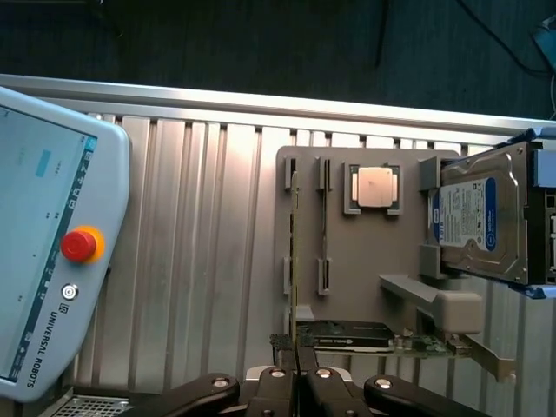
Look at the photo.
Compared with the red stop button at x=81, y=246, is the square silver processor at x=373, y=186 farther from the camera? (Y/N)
Y
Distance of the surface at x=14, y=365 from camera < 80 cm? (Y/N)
Y
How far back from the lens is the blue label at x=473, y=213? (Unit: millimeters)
around 294 mm
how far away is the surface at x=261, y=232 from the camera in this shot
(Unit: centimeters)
around 38.3 cm
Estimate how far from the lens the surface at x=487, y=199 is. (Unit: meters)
around 0.275 m
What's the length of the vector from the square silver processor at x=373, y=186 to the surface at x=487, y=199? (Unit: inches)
around 4.6 in
